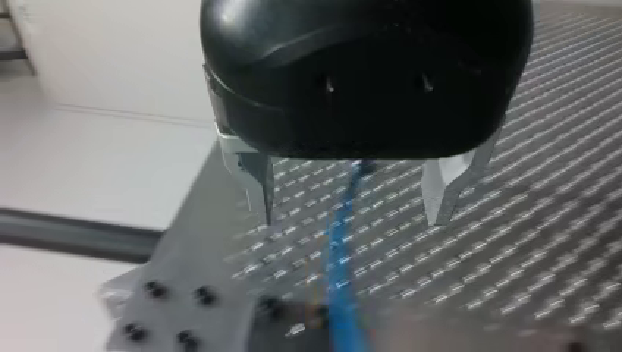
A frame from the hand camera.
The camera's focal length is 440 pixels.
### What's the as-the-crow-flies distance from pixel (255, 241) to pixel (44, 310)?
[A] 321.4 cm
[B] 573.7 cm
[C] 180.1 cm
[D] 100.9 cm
[D]

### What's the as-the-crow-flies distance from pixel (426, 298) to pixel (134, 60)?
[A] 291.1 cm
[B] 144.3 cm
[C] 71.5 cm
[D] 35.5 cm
[B]

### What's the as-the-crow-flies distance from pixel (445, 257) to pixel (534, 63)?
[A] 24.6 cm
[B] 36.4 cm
[B]

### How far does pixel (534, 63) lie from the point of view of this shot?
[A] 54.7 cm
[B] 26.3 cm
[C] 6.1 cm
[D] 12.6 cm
[A]

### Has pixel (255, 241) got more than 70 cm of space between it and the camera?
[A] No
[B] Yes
[A]

